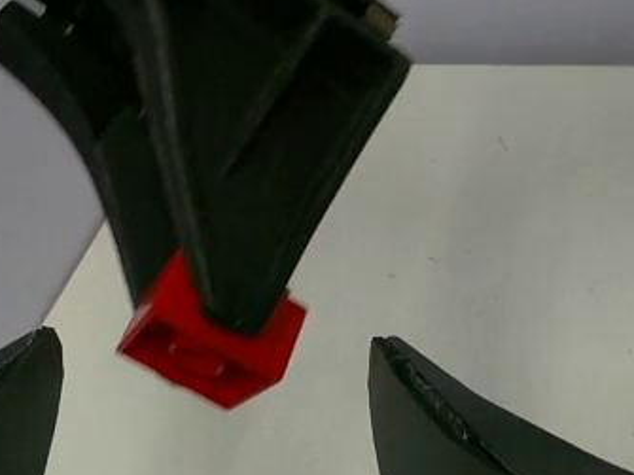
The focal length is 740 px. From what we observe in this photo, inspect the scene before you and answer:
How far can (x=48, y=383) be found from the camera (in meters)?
0.13

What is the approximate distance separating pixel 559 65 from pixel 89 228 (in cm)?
51.1

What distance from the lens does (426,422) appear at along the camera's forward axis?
4.14 inches

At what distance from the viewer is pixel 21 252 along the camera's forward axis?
622mm

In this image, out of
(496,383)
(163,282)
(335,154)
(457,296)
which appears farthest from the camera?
(457,296)

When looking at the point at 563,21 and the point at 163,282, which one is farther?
the point at 563,21

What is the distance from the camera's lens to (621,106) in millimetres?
714

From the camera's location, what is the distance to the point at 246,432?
54.2 cm

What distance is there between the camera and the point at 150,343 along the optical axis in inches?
6.45

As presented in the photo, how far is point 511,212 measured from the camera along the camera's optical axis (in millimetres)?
647

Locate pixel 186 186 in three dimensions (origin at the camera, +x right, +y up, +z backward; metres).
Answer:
(-0.028, 0.011, -0.156)

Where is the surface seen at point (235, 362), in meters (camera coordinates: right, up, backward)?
(-0.018, -0.027, -0.159)

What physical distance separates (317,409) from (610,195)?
1.006 feet

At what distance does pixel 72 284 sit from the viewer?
0.68 metres

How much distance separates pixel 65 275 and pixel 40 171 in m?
0.10

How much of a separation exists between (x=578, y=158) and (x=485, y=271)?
5.97 inches

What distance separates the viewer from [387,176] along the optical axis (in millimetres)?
702

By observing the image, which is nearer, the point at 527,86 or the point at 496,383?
the point at 496,383

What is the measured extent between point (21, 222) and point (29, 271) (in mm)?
46

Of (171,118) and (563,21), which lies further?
(563,21)

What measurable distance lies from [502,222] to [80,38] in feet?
1.60

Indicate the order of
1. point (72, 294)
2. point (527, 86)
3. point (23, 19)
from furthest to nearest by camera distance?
point (527, 86), point (72, 294), point (23, 19)

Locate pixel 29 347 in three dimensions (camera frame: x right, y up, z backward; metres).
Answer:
(-0.051, -0.020, -0.127)
